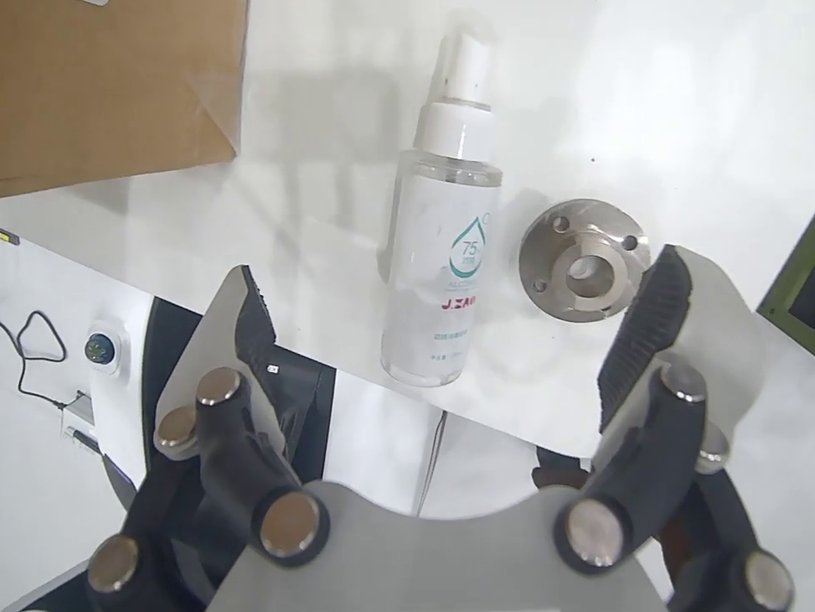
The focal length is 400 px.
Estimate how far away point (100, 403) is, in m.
0.67
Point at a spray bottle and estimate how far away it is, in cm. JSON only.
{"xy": [441, 243], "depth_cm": 15.2}
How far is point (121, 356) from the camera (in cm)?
59.5
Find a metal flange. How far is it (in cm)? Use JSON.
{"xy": [584, 261], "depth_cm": 16.8}
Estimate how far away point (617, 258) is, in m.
0.16
